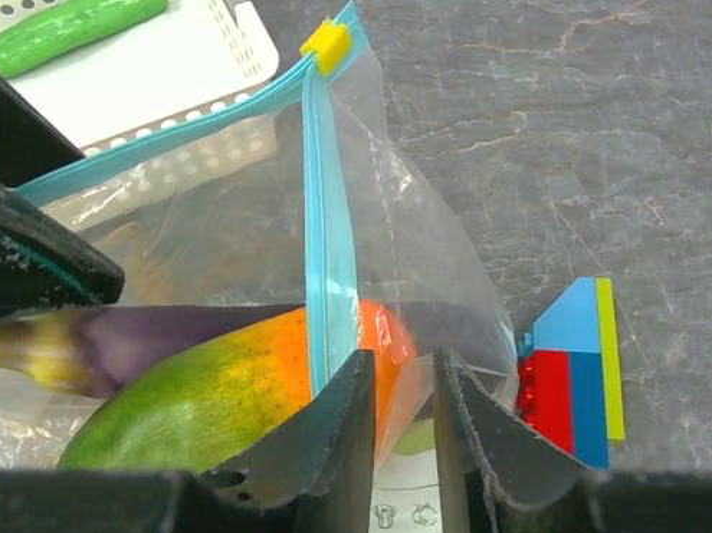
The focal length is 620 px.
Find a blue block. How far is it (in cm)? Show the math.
Position in the image: (564, 329)
Edge pixels: (537, 319), (597, 314)
Size in pixels = sqrt((597 - 537)^2 + (319 - 314)^2) = 60 px
Actual size: about 3.5 cm
Depth = focal length * actual size / size in pixels = 620 * 3.5 / 60 = 36.2 cm
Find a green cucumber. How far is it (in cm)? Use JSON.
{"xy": [102, 13], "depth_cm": 45.3}
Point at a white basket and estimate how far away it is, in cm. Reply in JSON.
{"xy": [187, 63], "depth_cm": 46.3}
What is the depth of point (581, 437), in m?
0.330
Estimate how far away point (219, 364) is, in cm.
17.7
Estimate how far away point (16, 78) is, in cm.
44.9
